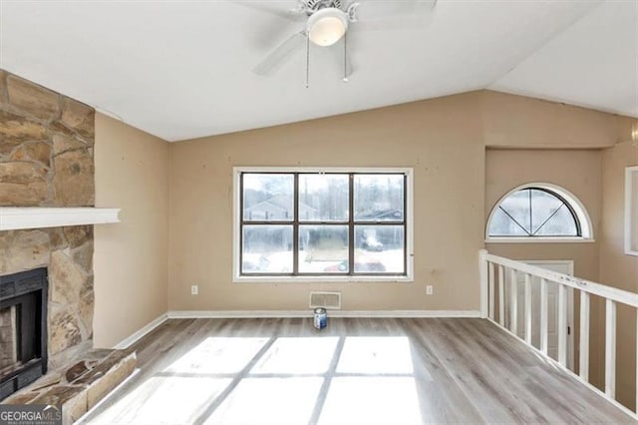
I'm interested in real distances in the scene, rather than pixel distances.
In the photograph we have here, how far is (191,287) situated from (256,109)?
246 cm

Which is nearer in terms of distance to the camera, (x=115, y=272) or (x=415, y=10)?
(x=415, y=10)

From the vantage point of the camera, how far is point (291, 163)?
4059 millimetres

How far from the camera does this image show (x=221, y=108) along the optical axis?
10.3 ft

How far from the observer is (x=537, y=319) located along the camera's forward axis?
13.8 feet

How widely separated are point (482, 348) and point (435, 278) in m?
1.09

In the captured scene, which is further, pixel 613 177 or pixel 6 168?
pixel 613 177

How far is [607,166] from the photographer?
14.1 feet

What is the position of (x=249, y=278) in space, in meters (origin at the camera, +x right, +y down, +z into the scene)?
(-0.93, 0.89, 4.04)

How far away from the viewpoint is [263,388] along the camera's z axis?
7.96 feet

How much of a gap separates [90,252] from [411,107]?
13.1ft

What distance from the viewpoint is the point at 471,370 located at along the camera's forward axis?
2.68 m

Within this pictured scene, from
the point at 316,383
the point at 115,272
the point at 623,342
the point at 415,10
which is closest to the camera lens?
the point at 415,10

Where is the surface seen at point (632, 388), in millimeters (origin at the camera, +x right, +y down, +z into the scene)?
(4137, 2322, 3988)

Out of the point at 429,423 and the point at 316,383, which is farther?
the point at 316,383

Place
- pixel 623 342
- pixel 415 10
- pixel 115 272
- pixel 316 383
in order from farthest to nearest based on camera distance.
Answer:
1. pixel 623 342
2. pixel 115 272
3. pixel 316 383
4. pixel 415 10

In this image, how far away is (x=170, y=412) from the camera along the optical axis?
2141 millimetres

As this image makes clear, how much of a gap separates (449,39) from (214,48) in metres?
1.89

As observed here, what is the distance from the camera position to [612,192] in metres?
4.25

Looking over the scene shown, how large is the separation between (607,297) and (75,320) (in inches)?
170

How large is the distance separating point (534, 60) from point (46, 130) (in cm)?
461

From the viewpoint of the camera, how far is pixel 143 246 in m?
3.47

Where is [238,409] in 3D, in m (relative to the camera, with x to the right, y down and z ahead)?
(-0.58, 1.42, 2.18)
